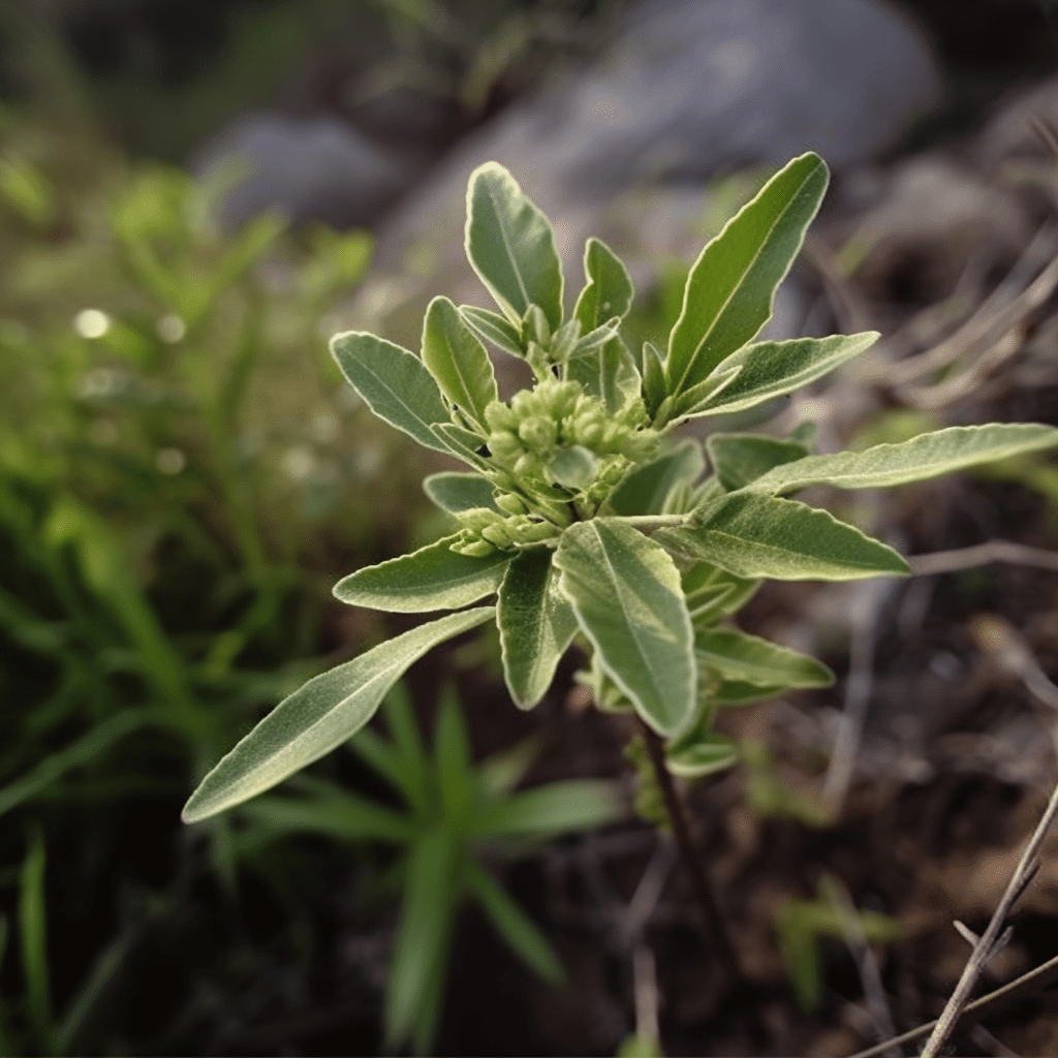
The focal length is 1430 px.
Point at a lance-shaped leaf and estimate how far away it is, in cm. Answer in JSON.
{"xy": [319, 716], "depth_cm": 20.9}
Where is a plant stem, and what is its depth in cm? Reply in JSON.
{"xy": [690, 852], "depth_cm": 26.8}
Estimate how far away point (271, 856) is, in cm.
37.0
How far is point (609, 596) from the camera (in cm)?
20.7
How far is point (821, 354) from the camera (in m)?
0.216
